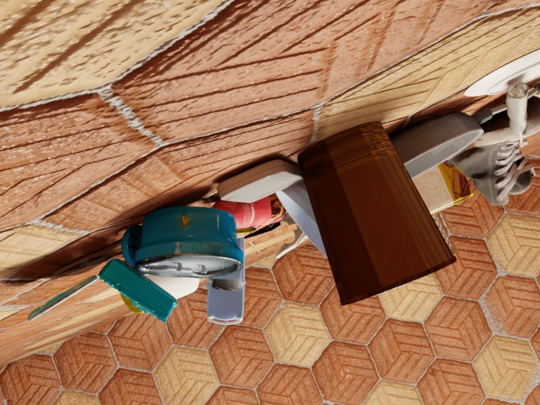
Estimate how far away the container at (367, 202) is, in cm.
76.6
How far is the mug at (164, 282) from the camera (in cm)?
112.8
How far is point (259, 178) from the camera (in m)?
0.76
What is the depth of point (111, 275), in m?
0.84
